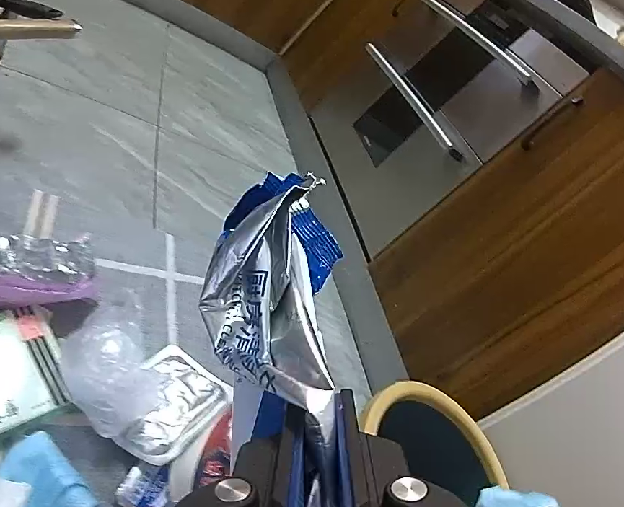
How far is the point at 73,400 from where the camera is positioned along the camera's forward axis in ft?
0.739

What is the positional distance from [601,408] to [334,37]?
139.1 centimetres

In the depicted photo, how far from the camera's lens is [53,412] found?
22.8 centimetres

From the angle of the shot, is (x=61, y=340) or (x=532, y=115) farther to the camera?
(x=532, y=115)

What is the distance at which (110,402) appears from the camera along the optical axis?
9.12 inches

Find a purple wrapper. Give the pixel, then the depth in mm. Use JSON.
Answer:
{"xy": [25, 287], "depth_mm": 239}

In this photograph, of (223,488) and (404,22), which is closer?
(223,488)

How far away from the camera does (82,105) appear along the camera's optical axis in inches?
32.81

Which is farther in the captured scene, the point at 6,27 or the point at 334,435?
the point at 6,27

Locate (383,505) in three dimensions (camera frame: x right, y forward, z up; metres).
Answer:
(0.013, 0.070, -0.045)

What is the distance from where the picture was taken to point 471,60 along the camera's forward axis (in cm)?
90.8

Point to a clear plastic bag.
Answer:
[111,361]

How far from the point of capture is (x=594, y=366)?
446 mm

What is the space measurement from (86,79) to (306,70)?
813 millimetres

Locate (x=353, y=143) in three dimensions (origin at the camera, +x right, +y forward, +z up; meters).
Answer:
(0.107, 1.151, 0.292)

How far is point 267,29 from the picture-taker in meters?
1.598

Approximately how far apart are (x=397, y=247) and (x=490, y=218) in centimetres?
22.0

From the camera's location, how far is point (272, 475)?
7.7cm

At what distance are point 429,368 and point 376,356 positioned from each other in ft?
0.440
